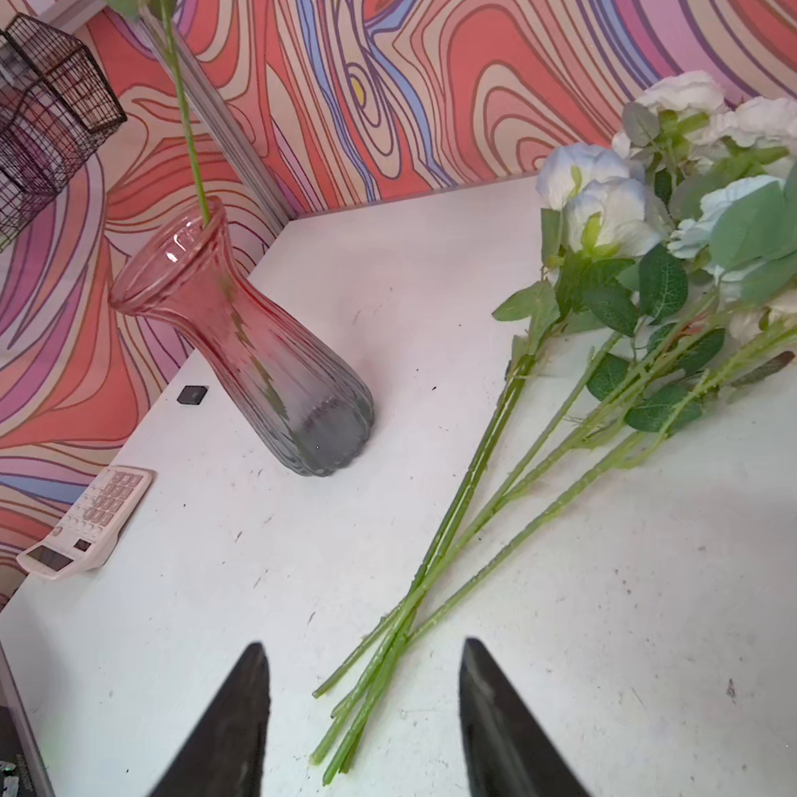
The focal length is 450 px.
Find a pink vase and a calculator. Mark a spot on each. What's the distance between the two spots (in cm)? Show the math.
Pink vase: pixel (297, 391), depth: about 35.6 cm
Calculator: pixel (76, 549), depth: about 51.5 cm
Offset across the image: about 31.5 cm
Depth offset = 51.5 - 35.6 = 15.9 cm
Straight-line distance = sqrt(offset across the image^2 + depth offset^2) = sqrt(31.5^2 + 15.9^2) = 35.3 cm
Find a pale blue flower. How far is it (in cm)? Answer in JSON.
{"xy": [577, 165], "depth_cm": 35.5}
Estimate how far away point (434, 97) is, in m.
0.548
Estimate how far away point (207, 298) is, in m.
0.294
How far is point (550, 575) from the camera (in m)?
0.274
